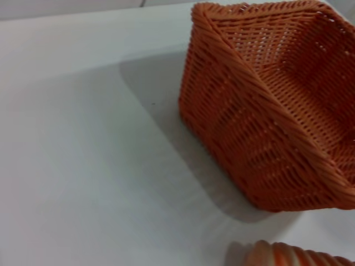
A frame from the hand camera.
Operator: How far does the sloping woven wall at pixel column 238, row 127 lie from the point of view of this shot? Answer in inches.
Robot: The camera is 9.8 in from the sloping woven wall at pixel column 238, row 127.
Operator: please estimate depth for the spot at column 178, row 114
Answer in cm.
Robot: Estimated at 31.6 cm.
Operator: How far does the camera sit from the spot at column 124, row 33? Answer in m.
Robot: I'd estimate 0.353 m.
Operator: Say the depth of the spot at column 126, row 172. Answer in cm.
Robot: The spot at column 126, row 172 sits about 25.1 cm away.
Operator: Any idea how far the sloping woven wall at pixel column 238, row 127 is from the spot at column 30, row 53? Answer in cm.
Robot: roughly 17.7 cm
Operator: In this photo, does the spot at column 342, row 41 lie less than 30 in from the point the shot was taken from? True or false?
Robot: True
